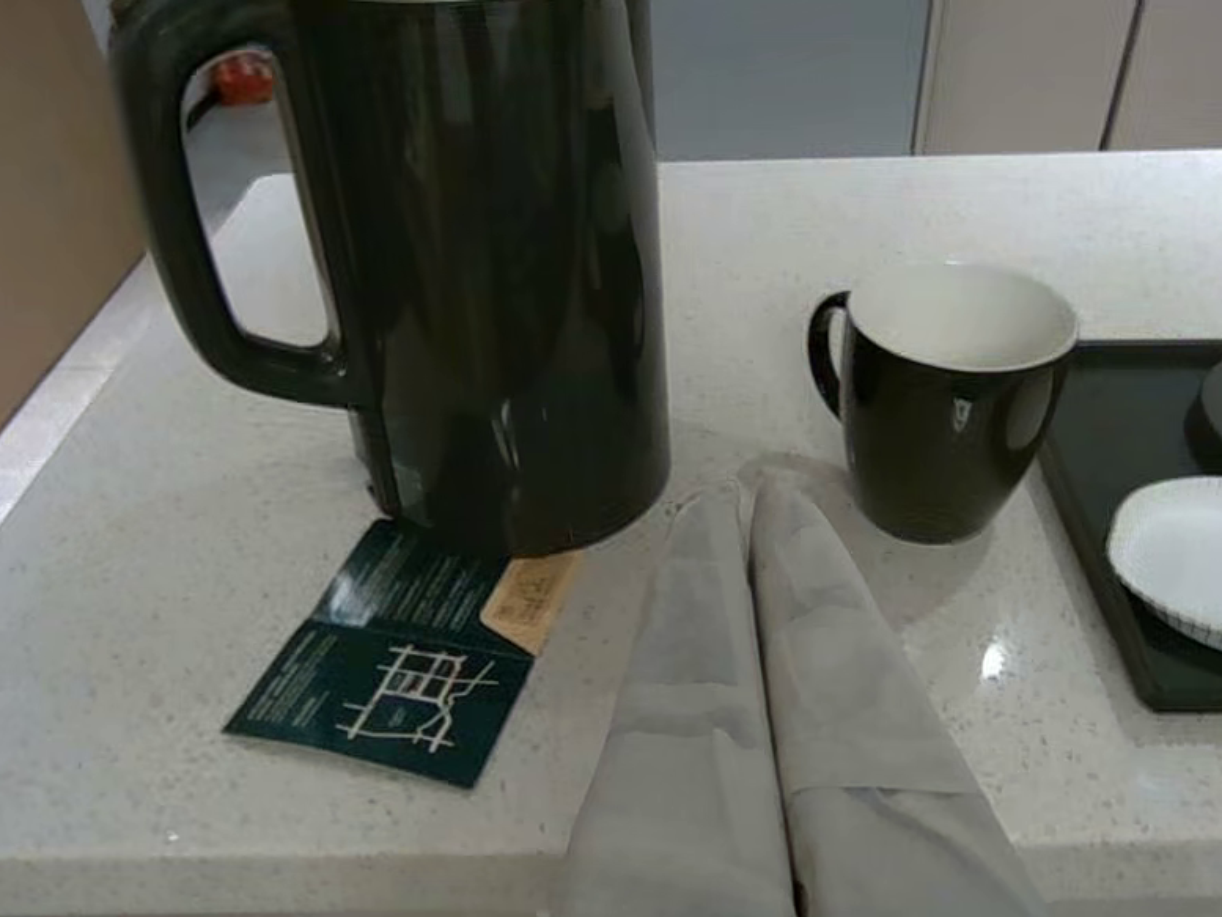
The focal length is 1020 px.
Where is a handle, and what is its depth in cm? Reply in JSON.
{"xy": [304, 367], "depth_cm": 37.7}
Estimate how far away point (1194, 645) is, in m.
0.391
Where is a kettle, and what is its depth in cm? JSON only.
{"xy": [464, 107], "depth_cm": 31.4}
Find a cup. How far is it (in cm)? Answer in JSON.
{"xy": [939, 387], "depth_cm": 37.5}
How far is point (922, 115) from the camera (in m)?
1.867
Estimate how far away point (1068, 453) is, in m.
0.485
